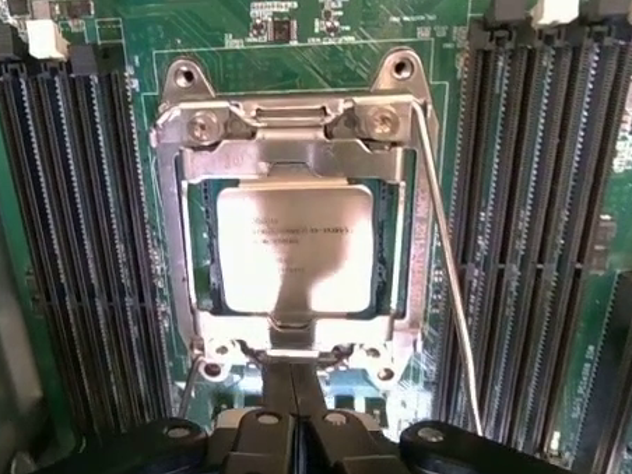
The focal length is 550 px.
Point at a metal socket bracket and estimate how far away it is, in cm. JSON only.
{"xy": [209, 134], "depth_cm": 14.7}
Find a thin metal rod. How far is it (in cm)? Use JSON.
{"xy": [417, 106], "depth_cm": 14.1}
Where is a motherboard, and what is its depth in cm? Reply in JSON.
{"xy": [209, 18], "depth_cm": 14.2}
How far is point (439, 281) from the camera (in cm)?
16.1
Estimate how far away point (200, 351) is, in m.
0.181
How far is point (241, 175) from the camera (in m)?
0.149
